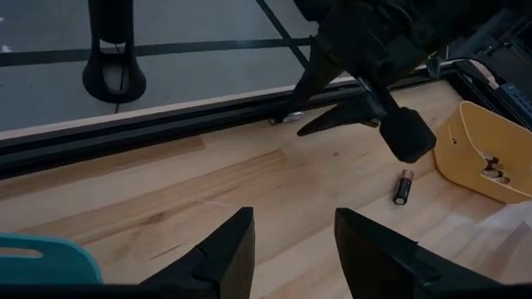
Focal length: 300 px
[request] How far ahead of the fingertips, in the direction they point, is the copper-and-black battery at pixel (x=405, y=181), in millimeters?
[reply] 223 mm
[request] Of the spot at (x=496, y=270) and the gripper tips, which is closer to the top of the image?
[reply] The gripper tips
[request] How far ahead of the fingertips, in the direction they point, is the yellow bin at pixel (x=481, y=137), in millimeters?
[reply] 322 mm
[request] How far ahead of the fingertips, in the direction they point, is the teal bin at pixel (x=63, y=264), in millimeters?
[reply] 37 mm
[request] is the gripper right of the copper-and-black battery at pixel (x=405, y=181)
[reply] No
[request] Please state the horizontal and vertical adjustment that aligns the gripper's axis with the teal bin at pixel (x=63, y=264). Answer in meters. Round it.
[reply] 0.12 m left, 0.05 m down
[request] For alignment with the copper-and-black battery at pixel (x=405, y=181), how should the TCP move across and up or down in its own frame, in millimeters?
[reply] 149 mm right, 76 mm down
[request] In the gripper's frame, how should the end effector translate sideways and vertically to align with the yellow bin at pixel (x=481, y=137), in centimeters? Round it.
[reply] 30 cm right, 5 cm down
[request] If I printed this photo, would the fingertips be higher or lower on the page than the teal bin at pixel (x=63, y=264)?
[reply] Higher
